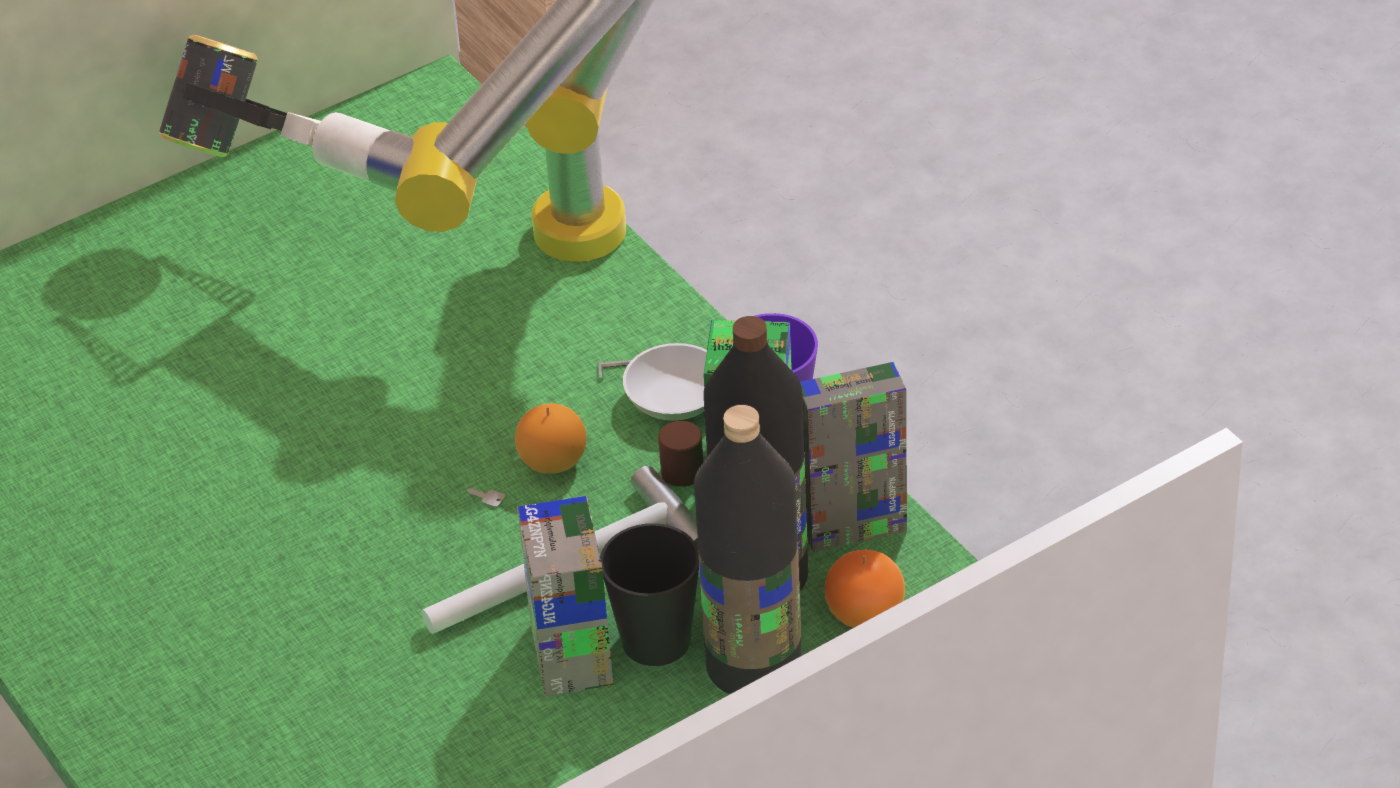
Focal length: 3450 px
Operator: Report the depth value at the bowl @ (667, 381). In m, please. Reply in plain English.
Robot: I'd say 3.42 m.
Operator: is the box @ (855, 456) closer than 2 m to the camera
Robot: no
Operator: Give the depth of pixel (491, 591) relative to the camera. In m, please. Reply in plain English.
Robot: Somewhere near 3.20 m.
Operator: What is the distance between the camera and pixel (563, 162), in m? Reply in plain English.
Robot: I'd say 3.50 m.
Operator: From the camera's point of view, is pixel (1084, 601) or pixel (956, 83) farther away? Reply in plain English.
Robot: Pixel (956, 83) is farther.
